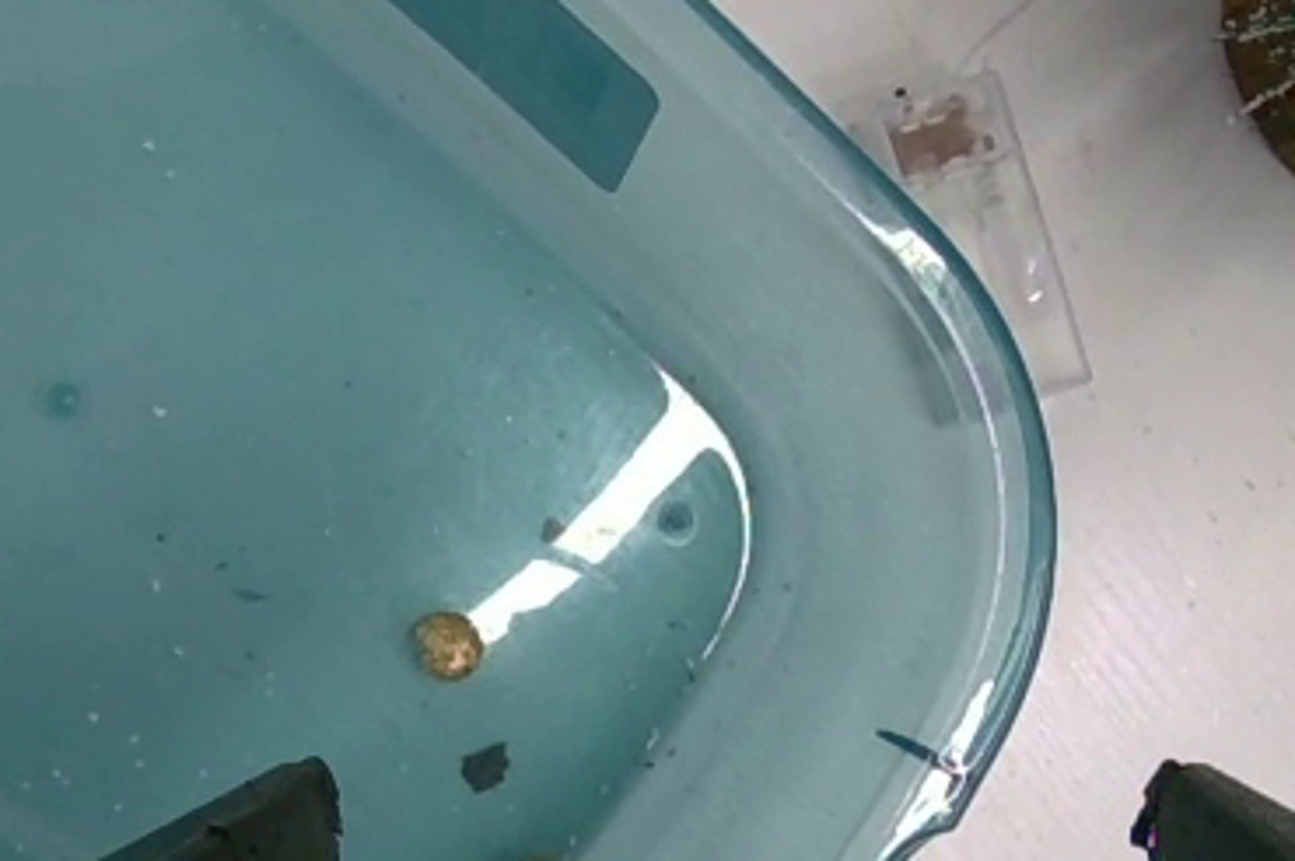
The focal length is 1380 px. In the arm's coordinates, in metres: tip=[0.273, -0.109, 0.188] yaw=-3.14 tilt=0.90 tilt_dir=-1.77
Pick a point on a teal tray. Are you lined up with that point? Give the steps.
Teal tray: at (211, 239)
Spot straight below the gripper: (564, 703)
Gap right in the image ≈ -0.076 m
Gap up in the image ≈ 0.101 m
Image right, in the arm's axes = (cos(yaw), sin(yaw)) = (cos(-3.14), sin(-3.14)) = (-1.000, -0.002)
Image up, in the arm's axes = (-sin(yaw), cos(yaw)) = (0.002, -1.000)
Move = gap right × image right + gap up × image up = -0.076 × (-1.000, -0.002) + 0.101 × (0.002, -1.000) = (0.076, -0.101) m
Goal = tip + move = (0.273, -0.109) + (0.076, -0.101) = (0.349, -0.210) m
Length of the move = √(0.076² + (-0.101)²) = 0.126 m
Lined up (within 0.02 m)? 0.126 ≥ 0.02, so no
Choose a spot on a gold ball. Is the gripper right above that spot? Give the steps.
Gold ball: at (446, 635)
Spot straight below the gripper: (564, 703)
Gap right in the image ≈ -0.027 m
Gap up in the image ≈ 0.016 m
Image right, in the arm's axes = (cos(yaw), sin(yaw)) = (cos(-3.14), sin(-3.14)) = (-1.000, -0.002)
Image up, in the arm's axes = (-sin(yaw), cos(yaw)) = (0.002, -1.000)
Move = gap right × image right + gap up × image up = -0.027 × (-1.000, -0.002) + 0.016 × (0.002, -1.000) = (0.027, -0.016) m
Goal = tip + move = (0.273, -0.109) + (0.027, -0.016) = (0.300, -0.125) m
Length of the move = √(0.027² + (-0.016)²) = 0.031 m
Lined up (within 0.02 m)? 0.031 ≥ 0.02, so no
